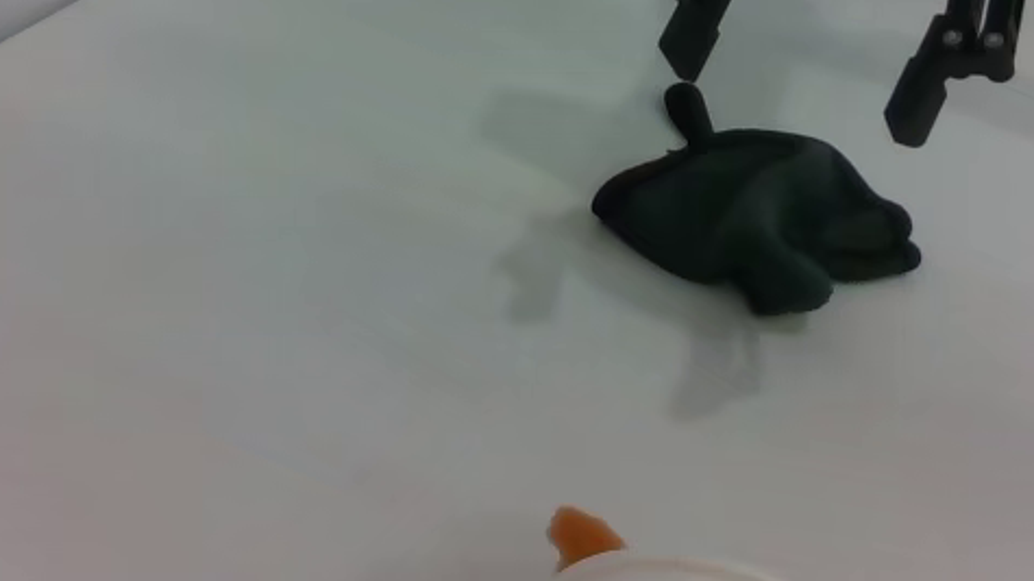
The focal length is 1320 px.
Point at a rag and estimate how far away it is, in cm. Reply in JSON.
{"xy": [754, 218], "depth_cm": 49.1}
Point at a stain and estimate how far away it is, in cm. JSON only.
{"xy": [584, 536], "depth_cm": 39.3}
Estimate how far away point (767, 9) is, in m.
0.703
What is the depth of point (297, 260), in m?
0.486
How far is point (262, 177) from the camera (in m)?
0.527
